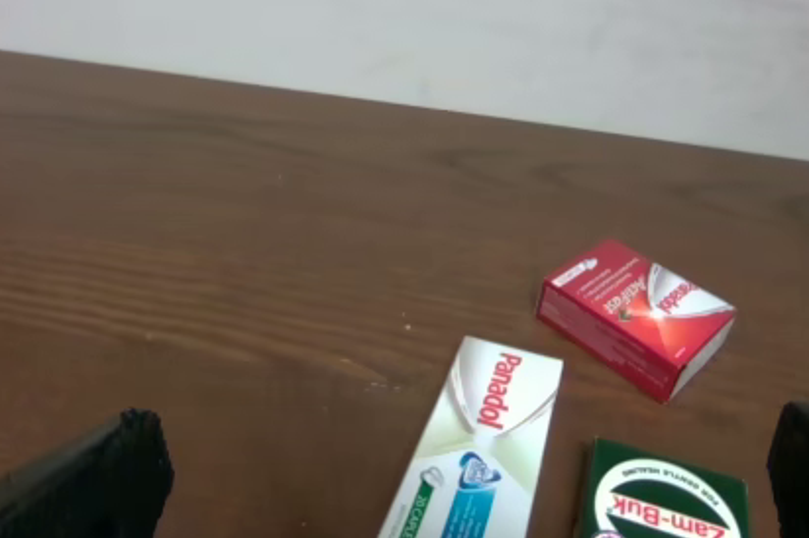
**Question:** Moving the small dark green cardboard box at (x=660, y=505) horizontally to reach the white Panadol box at (x=456, y=525): right or left?
A. right
B. left
**Answer:** B. left

**Question:** Should the gripper move to the right or to the left in order to line up with the red Panadol box at (x=648, y=321)?
A. left
B. right
**Answer:** B. right

**Question:** From the camera's point of view, does the white Panadol box at (x=456, y=525) need to move closer or farther to get to the red Panadol box at (x=648, y=321)?
A. closer
B. farther
**Answer:** B. farther

**Question:** To get to the red Panadol box at (x=648, y=321), does the small dark green cardboard box at (x=660, y=505) need to travel up or down in the frame?
A. up
B. down
**Answer:** A. up

**Question:** Does a forward translation of 60 mm leave the gripper's fingertips short of the point level with the small dark green cardboard box at (x=660, y=505)?
A. Yes
B. No
**Answer:** A. Yes

